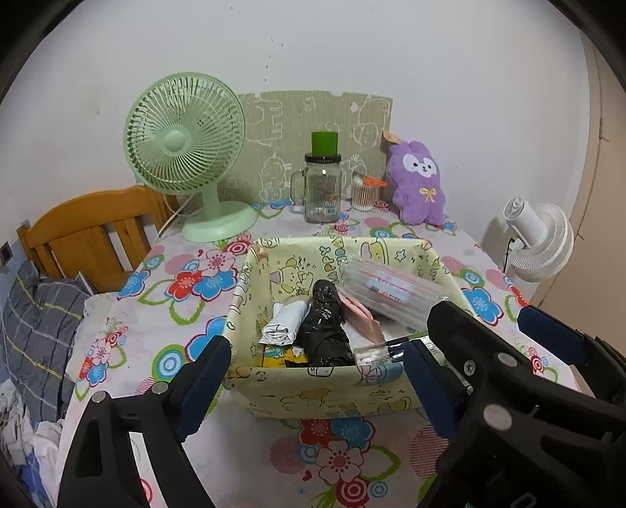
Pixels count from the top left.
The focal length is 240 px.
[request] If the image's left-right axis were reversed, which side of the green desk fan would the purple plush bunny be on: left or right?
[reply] left
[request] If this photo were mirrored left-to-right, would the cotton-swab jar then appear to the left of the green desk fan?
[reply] yes
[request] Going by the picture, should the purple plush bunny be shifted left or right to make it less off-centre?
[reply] left
